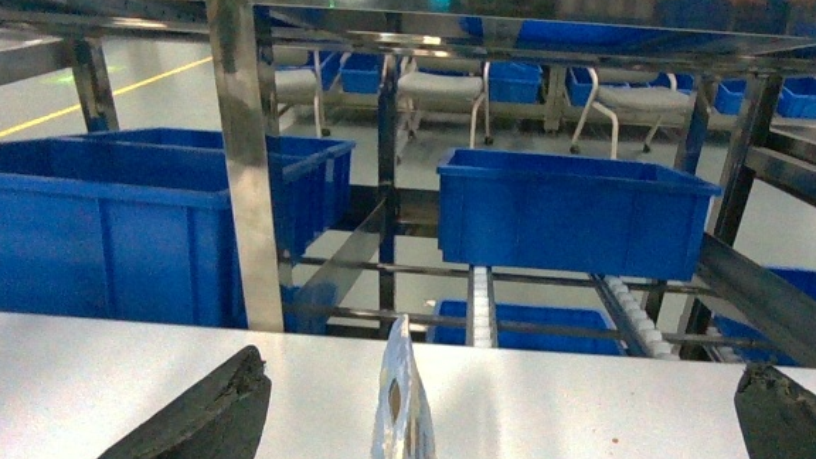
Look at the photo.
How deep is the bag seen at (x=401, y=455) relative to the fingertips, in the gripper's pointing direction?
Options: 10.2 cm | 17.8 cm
10.2 cm
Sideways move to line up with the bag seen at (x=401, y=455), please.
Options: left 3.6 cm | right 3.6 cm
left 3.6 cm
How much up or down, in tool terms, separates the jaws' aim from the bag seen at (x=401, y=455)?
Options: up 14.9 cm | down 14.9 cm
down 14.9 cm
